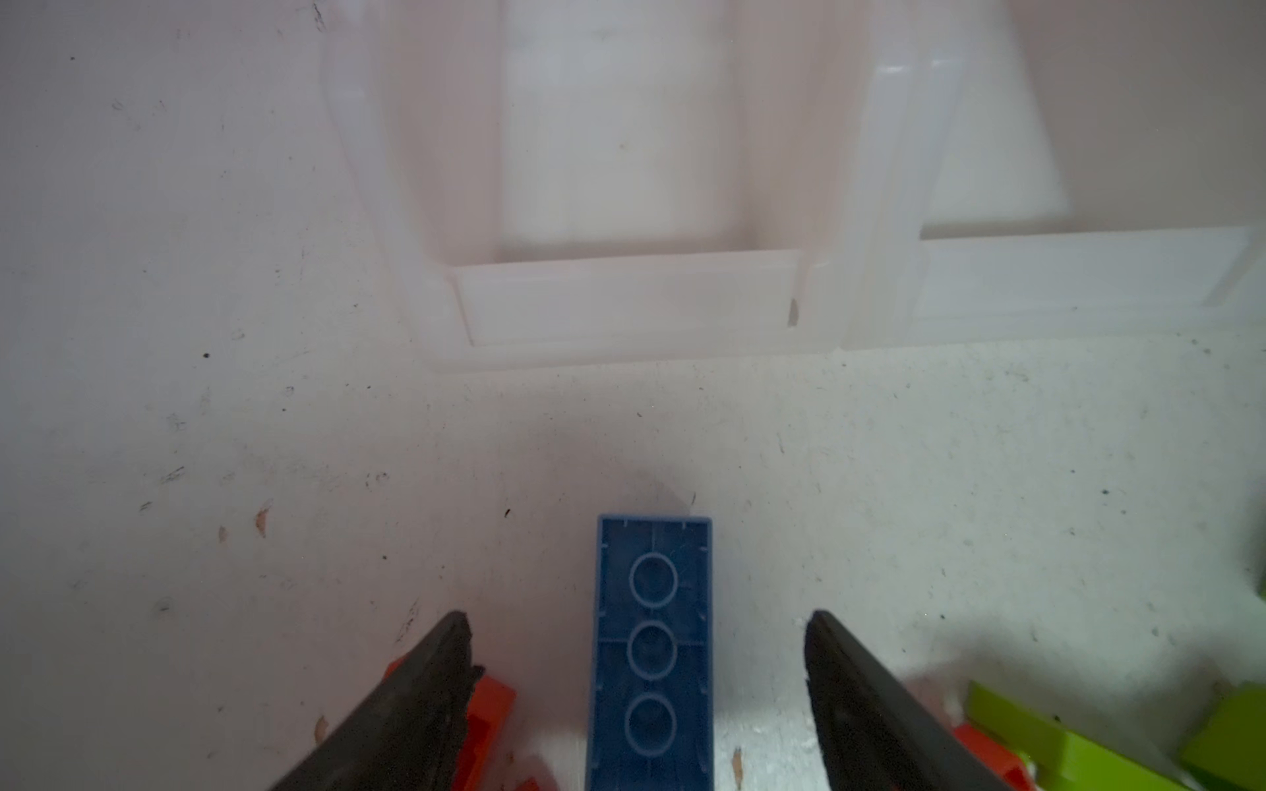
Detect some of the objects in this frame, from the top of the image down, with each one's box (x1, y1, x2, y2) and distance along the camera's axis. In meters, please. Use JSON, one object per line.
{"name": "blue toy brick", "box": [587, 515, 713, 791], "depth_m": 0.115}
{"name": "red toy brick", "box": [384, 657, 536, 791], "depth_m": 0.120}
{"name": "green toy brick", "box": [966, 682, 1186, 791], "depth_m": 0.106}
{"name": "red toy brick", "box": [953, 724, 1036, 791], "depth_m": 0.112}

